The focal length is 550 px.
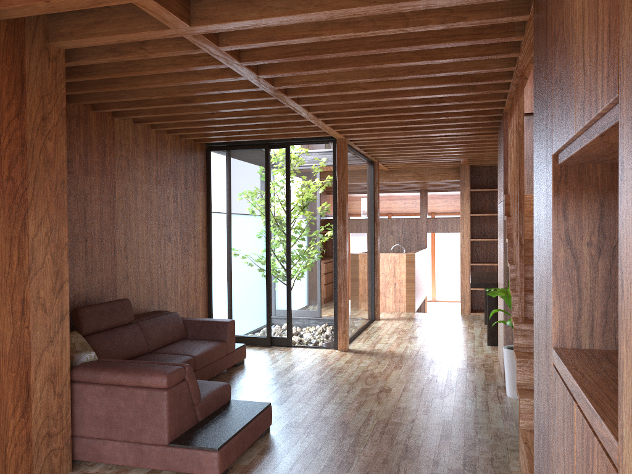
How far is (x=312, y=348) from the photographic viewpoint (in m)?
6.07

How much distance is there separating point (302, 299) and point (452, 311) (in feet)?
14.8

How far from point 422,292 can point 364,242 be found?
9.83 ft

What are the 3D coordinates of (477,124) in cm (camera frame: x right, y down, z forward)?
(147, -111, 527)

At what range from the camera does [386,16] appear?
8.83ft

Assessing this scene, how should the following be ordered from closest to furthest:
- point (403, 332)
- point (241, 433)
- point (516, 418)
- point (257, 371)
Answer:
point (241, 433)
point (516, 418)
point (257, 371)
point (403, 332)

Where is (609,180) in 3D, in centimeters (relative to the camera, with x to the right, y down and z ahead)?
(92, -19, 178)

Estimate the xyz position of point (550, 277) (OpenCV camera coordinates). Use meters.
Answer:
(0.77, 0.13, 1.86)

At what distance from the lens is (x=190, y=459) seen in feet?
9.38

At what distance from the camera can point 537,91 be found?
2.23m

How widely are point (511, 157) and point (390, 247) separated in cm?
694

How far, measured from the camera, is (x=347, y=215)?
19.5 feet

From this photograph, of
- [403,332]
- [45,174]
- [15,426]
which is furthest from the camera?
[403,332]

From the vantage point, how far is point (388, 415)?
386cm

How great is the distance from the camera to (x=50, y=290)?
2849mm

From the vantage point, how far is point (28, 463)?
2.70 meters

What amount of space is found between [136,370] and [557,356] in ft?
7.19

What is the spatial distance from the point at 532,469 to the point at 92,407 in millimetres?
2302

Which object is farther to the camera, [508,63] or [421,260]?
[421,260]

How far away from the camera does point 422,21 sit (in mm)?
2647

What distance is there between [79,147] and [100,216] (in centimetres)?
59

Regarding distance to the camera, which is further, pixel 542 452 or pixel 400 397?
pixel 400 397
